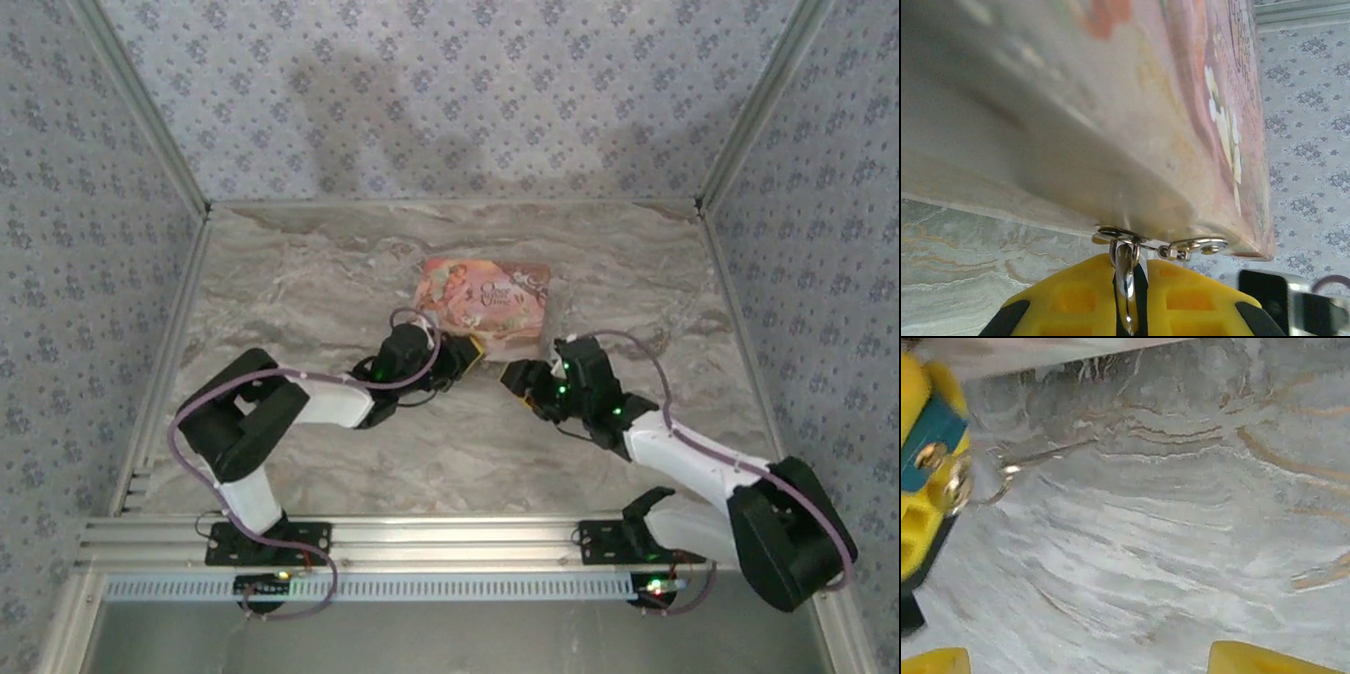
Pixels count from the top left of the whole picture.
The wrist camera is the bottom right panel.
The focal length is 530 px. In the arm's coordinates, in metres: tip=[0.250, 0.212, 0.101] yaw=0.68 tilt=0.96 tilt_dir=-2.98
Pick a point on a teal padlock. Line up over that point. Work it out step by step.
Teal padlock: at (932, 438)
Going straight down, the gripper lands at: (1327, 588)
Error right in the picture: about -0.049 m
Error up in the picture: about 0.043 m
Picture right, in the arm's axes = (cos(yaw), sin(yaw)) = (cos(0.68), sin(0.68)) = (0.778, 0.629)
Picture up, in the arm's axes = (-sin(yaw), cos(yaw)) = (-0.629, 0.778)
Move = error right * picture right + error up * picture up = -0.049 * (0.778, 0.629) + 0.043 * (-0.629, 0.778) = (-0.065, 0.003) m
Target = tip + move = (0.250, 0.212) + (-0.065, 0.003) = (0.185, 0.215) m
Distance to move = sqrt((-0.065)^2 + 0.003^2) = 0.065 m
Lined up to begin with (within 0.02 m)? 0.065 >= 0.02, so no
